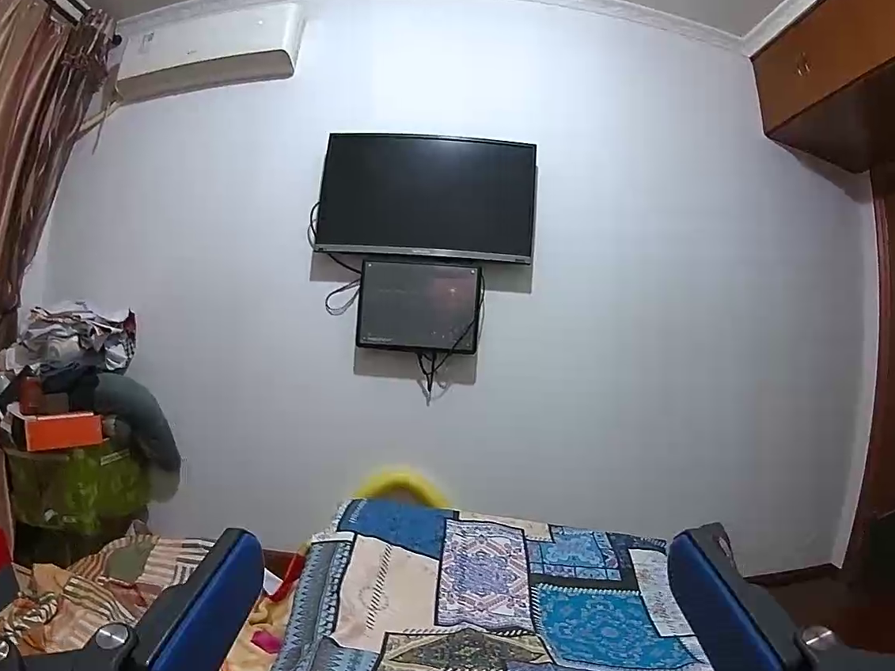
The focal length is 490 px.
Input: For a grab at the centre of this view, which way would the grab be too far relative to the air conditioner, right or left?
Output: right
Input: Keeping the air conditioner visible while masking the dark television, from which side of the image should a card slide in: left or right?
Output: right
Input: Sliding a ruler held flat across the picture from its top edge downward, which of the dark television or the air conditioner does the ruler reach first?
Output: the air conditioner
